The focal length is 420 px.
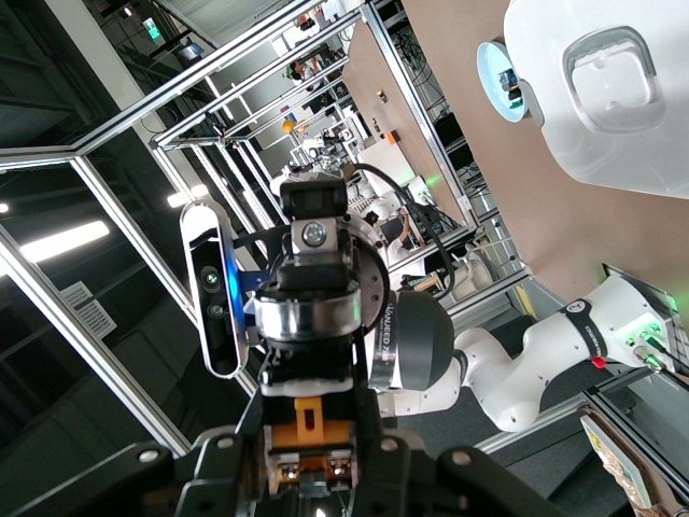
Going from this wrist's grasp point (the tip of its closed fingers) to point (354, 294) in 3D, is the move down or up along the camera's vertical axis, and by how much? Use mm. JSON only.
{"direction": "up", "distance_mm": 49}

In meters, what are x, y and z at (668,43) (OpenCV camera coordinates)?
(0.233, -0.158, 0.301)

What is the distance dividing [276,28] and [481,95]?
2.586ft

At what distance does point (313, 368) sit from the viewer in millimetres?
129

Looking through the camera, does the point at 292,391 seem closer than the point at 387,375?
Yes

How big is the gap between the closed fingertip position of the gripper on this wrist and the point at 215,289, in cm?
10.7

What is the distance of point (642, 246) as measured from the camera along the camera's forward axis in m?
0.761

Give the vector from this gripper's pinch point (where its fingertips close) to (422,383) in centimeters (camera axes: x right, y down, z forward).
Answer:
(8.2, 5.8, 23.1)

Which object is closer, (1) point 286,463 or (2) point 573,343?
(1) point 286,463

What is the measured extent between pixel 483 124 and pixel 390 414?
910 millimetres

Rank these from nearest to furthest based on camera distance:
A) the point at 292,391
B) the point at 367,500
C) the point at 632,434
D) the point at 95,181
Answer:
the point at 367,500
the point at 292,391
the point at 95,181
the point at 632,434

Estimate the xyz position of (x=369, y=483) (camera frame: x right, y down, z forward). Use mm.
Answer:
(5, 51, 94)

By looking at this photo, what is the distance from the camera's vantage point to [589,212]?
884mm

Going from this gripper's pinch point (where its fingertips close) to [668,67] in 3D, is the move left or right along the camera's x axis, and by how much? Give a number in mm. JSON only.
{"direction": "right", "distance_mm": 253}

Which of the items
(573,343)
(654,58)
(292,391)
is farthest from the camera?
(573,343)

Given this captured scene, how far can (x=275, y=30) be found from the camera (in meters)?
1.446

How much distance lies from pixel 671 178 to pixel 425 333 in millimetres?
259

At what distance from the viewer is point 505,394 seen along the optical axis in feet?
2.769

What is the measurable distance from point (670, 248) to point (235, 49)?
4.347 ft

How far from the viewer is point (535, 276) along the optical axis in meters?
1.504

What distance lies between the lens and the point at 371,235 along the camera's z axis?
0.926 ft

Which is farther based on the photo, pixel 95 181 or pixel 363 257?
pixel 95 181

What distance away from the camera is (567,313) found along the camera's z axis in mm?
886

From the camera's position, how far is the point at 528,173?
1.089 meters

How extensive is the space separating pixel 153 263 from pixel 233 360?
1407mm

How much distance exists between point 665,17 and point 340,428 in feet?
1.175

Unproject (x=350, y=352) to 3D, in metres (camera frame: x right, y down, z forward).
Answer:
(0.001, 0.029, 0.133)
